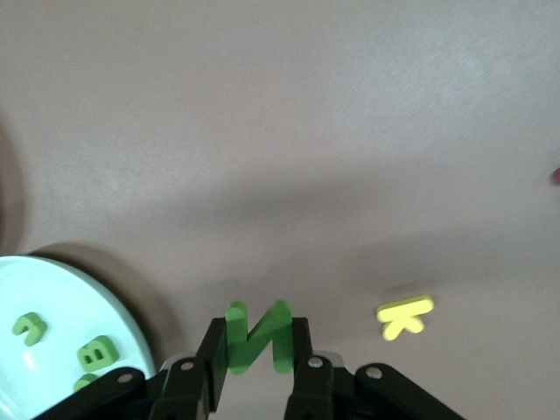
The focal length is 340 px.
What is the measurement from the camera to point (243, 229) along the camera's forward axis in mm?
234

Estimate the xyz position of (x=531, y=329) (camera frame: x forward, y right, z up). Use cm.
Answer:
(20.6, 15.3, -7.2)

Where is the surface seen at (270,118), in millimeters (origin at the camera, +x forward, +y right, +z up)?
(215, -7, 59)

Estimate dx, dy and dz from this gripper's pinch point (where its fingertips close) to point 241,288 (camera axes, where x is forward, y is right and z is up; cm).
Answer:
(7.9, -1.8, 0.5)

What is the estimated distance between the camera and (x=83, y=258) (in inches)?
10.58

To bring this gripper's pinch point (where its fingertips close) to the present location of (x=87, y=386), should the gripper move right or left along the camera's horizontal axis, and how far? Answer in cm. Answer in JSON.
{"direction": "left", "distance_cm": 5.0}

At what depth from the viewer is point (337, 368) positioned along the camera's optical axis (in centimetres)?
12.1

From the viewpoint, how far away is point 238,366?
149mm

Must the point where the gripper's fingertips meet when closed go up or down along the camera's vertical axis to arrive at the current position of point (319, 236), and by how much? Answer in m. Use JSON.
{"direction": "up", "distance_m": 0.043}

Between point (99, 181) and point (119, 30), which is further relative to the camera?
point (99, 181)

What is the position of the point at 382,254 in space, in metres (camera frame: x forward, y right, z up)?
(0.216, 0.065, -0.027)

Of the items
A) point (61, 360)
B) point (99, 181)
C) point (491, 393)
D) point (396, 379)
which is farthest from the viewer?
point (61, 360)

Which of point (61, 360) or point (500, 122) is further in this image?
point (61, 360)

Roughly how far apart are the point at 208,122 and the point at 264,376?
0.189 m

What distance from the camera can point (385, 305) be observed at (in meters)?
0.220

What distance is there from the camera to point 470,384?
0.221 m

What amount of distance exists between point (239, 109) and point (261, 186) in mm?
51

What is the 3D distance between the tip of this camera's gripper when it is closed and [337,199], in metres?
0.097

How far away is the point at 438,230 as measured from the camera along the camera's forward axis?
0.206 metres

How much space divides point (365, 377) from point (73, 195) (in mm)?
250

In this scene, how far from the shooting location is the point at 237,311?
0.147 meters

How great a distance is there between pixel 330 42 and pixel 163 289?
0.680ft

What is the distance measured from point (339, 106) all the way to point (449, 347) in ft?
0.560

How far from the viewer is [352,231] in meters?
0.218

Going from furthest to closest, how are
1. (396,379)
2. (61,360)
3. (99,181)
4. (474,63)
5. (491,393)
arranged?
(61,360), (99,181), (491,393), (474,63), (396,379)

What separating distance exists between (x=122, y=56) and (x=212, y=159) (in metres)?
0.094

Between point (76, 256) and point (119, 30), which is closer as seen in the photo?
point (119, 30)
